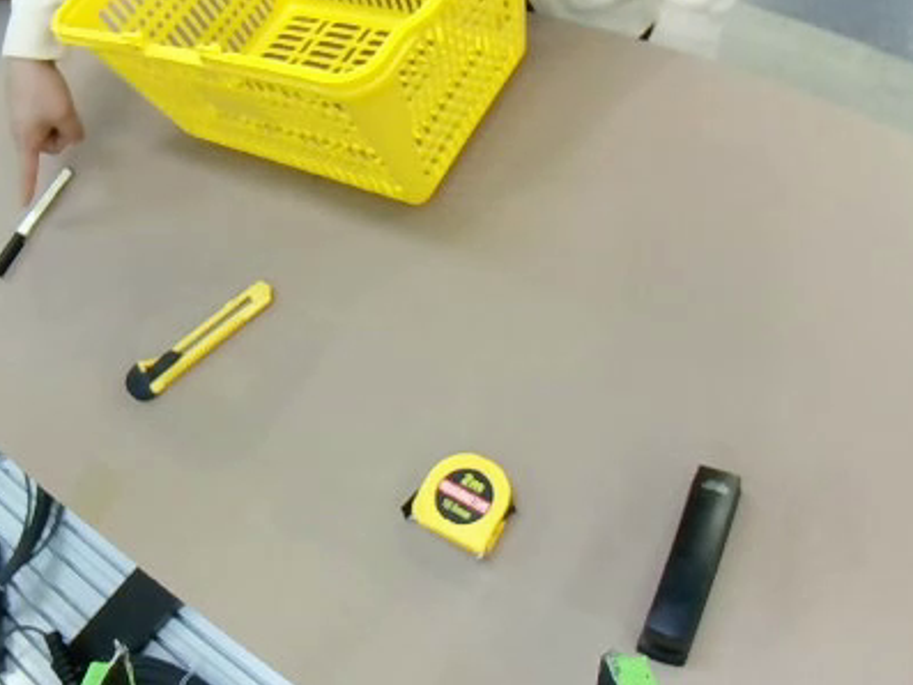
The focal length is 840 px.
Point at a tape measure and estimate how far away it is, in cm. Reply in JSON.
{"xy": [465, 499], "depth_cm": 53.5}
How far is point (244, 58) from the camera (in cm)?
51.7
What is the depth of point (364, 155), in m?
0.595
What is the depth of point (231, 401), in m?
0.651
